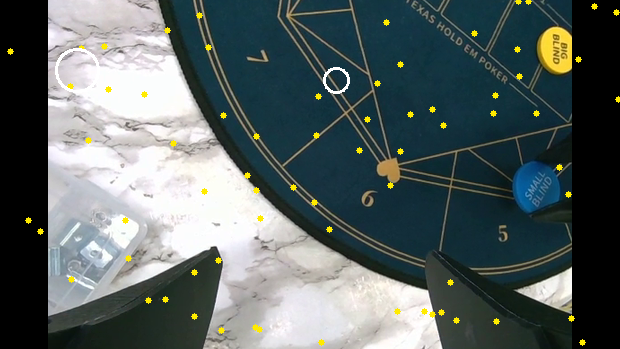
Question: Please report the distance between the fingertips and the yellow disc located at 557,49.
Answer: Approximately 387 mm.

